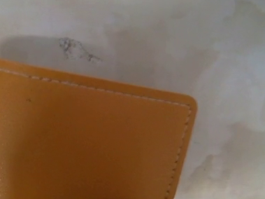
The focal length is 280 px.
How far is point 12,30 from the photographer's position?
94mm

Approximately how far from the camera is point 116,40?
0.342 feet

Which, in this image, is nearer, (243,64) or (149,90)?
(149,90)

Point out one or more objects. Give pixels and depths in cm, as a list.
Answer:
- orange-tan leather folding card holder (84, 139): 8.7 cm
- marble-patterned table (237, 33): 11.7 cm

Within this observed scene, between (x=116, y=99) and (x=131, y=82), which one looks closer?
(x=116, y=99)

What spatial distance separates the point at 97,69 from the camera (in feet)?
0.342

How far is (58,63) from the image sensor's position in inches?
3.93

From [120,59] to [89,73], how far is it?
13 millimetres

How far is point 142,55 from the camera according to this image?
0.354 ft

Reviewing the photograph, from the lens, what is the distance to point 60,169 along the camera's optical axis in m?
0.086

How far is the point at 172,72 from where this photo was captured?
113 millimetres

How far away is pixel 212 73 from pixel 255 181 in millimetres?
58

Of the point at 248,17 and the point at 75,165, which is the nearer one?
the point at 75,165

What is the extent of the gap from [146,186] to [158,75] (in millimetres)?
43

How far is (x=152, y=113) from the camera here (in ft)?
0.299

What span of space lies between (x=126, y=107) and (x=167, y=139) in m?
0.018

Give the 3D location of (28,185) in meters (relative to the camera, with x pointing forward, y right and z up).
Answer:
(0.084, -0.034, -0.028)

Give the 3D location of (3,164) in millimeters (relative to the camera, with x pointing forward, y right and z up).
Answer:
(82, -41, -20)
